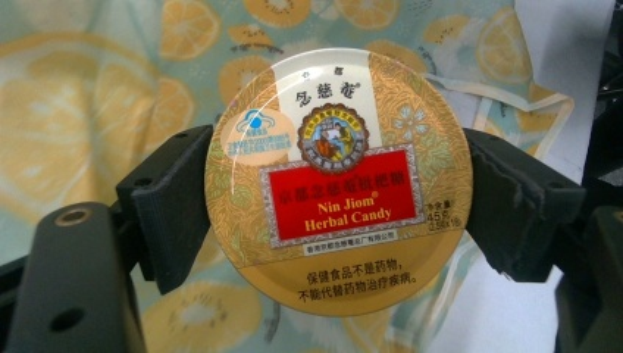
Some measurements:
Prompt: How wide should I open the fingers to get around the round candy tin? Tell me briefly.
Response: roughly 2.6 inches

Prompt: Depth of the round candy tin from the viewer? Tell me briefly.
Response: It's 3.1 inches away.

